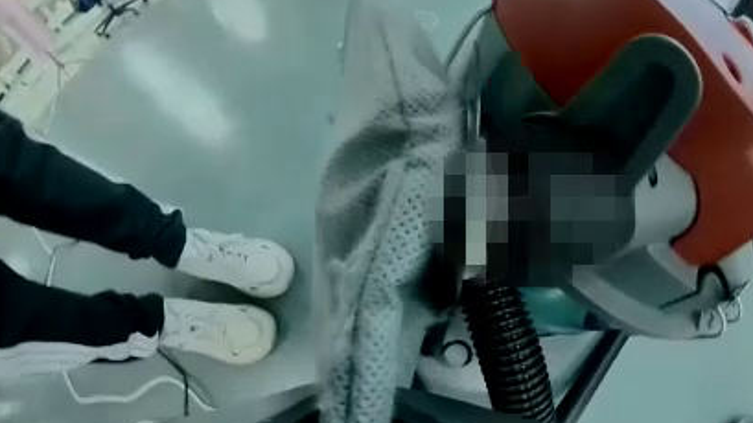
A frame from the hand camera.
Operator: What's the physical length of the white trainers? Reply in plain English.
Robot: Physically, the white trainers is about 18.3 cm in length.
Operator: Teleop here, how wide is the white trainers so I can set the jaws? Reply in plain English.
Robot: The estimated width of the white trainers is 8.7 cm.
